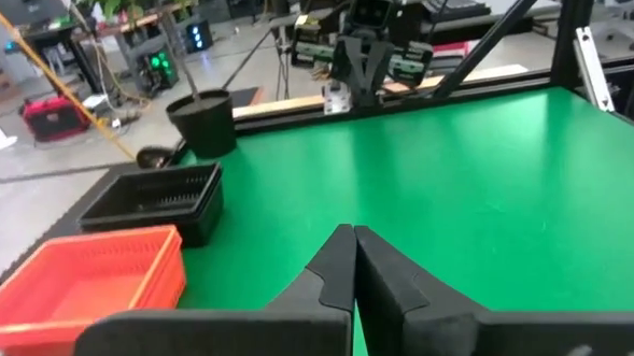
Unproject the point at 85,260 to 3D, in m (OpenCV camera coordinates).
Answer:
(-0.256, 0.092, 0.382)

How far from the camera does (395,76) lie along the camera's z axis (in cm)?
48.6

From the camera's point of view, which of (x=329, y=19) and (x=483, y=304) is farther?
(x=329, y=19)

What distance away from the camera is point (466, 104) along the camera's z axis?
64.5 centimetres

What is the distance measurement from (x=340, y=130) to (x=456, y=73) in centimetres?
24.4

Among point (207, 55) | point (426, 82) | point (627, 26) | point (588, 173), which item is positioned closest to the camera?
point (588, 173)

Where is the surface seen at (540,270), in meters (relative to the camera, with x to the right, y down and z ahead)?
(0.207, 0.086, 0.316)

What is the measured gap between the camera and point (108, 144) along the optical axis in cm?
309.4

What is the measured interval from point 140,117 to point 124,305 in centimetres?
360.7

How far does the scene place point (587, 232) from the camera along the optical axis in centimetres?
34.2

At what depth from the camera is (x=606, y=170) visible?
0.417 m

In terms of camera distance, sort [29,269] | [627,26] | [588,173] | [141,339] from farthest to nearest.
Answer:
1. [627,26]
2. [588,173]
3. [29,269]
4. [141,339]

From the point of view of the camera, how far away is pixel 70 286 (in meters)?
0.387

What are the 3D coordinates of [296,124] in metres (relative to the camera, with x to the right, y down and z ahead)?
(-0.041, -0.107, 0.700)

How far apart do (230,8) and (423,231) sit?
4882 mm

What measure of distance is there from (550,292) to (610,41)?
4.077m

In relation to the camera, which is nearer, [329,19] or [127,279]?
[127,279]

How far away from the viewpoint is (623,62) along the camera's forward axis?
677 mm

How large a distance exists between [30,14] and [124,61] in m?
0.831

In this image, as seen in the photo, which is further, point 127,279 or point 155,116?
point 155,116

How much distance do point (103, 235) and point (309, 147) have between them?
0.346 meters

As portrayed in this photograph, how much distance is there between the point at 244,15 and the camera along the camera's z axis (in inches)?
183.19

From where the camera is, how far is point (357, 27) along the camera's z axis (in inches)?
17.93
